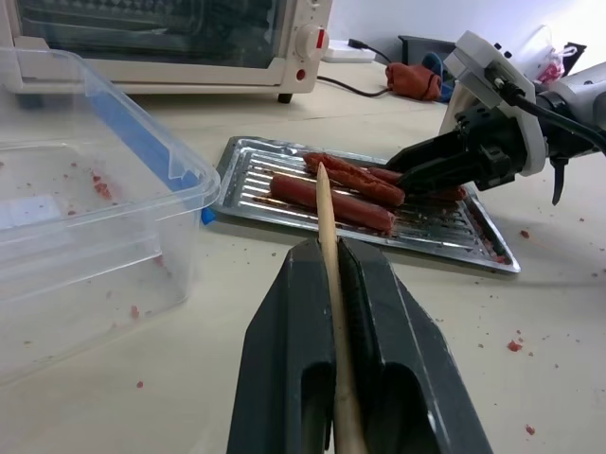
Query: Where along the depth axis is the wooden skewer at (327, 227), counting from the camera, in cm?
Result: around 11.3 centimetres
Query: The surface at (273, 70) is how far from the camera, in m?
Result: around 0.437 metres
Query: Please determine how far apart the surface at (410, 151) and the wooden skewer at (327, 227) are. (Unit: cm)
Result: around 25.8 centimetres
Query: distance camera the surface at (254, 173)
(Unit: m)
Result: around 0.304 metres
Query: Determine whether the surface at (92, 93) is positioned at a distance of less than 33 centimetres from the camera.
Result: yes
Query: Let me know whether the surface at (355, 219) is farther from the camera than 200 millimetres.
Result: yes
